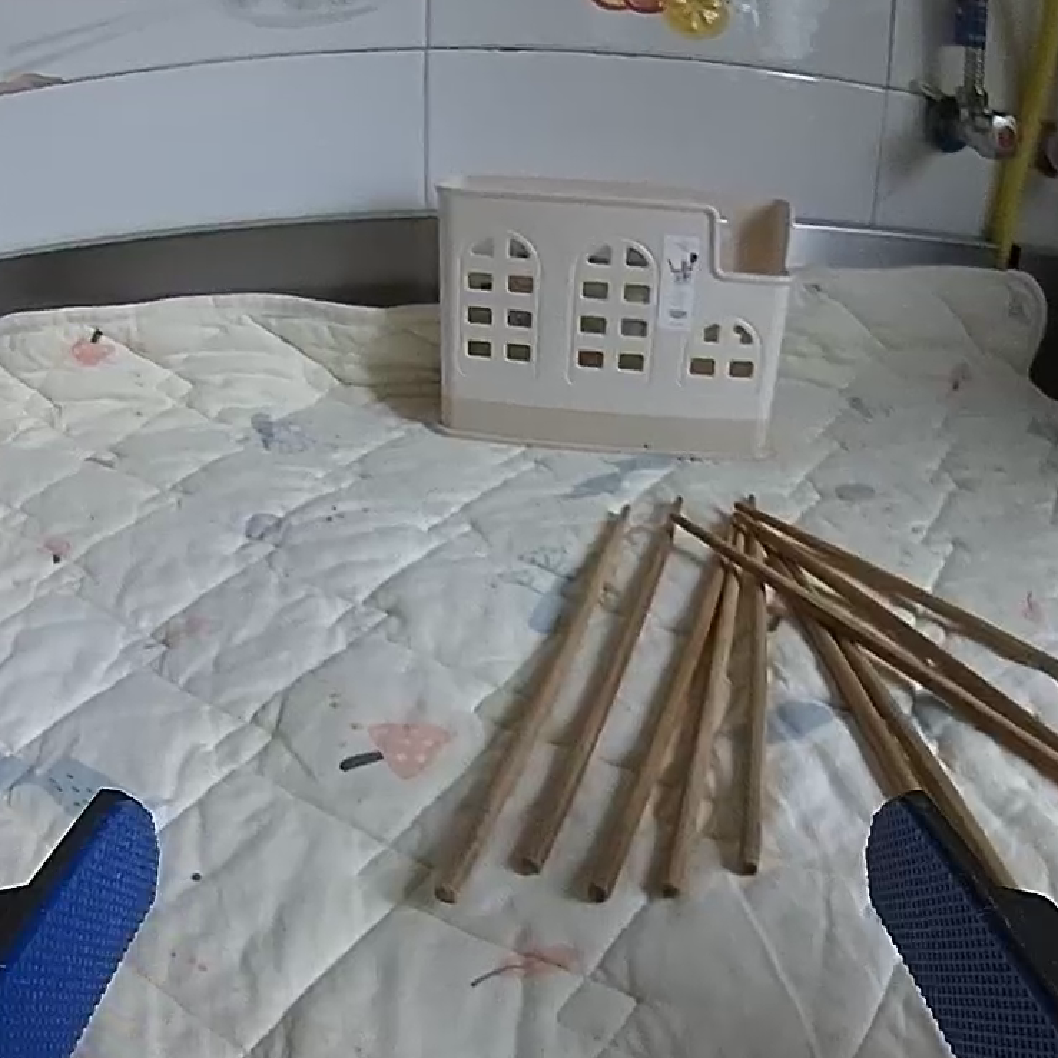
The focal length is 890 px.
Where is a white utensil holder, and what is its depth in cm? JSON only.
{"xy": [603, 319], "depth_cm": 45.8}
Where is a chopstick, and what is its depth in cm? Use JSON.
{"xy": [603, 559], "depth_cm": 38.5}
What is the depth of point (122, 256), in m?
0.50
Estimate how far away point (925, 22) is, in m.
0.51
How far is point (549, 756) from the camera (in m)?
0.29
